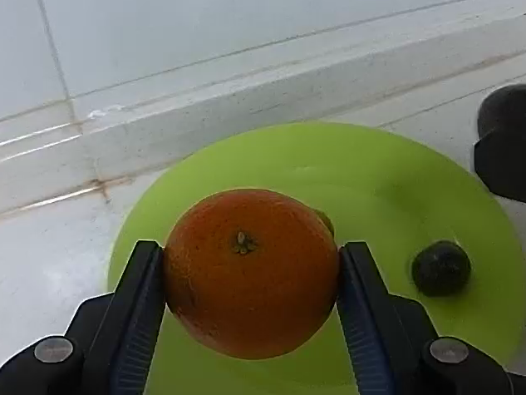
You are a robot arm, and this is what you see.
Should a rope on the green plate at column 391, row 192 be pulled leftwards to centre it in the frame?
Yes.
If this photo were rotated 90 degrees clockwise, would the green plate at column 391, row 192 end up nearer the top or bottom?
Bottom.
